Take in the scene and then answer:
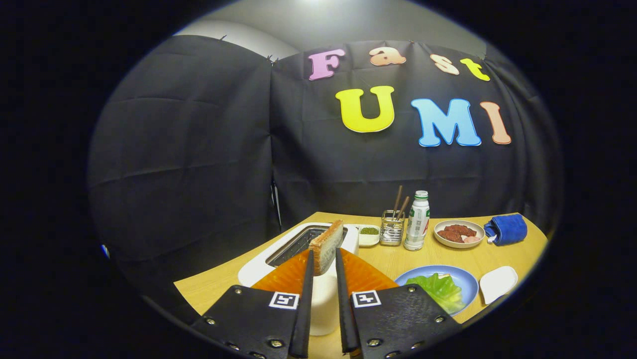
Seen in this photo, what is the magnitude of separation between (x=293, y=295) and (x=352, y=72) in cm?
107.5

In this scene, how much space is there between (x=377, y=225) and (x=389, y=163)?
1.102 ft

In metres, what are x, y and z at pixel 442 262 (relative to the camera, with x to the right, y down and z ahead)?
(0.328, 0.253, 0.289)

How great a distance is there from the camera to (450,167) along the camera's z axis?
0.593m

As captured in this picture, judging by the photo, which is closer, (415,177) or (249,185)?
(415,177)

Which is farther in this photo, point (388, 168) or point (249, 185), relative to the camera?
point (249, 185)

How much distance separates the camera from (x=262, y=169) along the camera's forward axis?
0.888 m

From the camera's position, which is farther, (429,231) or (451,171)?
(451,171)

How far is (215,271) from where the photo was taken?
1.025ft

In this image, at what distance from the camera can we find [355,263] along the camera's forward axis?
0.110 metres

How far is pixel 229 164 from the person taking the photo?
70.7 cm

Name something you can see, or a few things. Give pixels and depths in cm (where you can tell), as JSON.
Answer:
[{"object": "blue plate", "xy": [463, 279]}, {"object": "leafy greens", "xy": [438, 290]}, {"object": "bread slice", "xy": [327, 246]}, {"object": "white toaster", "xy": [278, 257], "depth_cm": 19.8}]

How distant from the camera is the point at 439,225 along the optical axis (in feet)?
1.522

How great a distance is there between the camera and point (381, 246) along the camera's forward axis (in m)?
0.445

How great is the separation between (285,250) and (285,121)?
2.818ft

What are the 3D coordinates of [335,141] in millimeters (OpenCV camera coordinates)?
(62, -240, 805)

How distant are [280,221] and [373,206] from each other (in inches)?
24.70

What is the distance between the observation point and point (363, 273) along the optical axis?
0.092 meters
